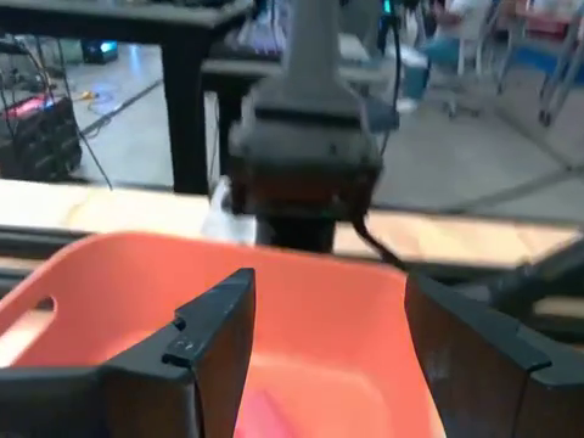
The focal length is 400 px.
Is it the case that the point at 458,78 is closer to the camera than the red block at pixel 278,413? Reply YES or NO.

NO

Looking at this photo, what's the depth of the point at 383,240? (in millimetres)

Maybe 386 millimetres.

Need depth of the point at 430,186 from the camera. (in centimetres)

239.7 centimetres or so.

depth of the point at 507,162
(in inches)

Maybe 111.5 inches.

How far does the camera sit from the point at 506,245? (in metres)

0.398 metres from the camera.

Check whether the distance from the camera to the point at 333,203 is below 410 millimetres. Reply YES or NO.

YES

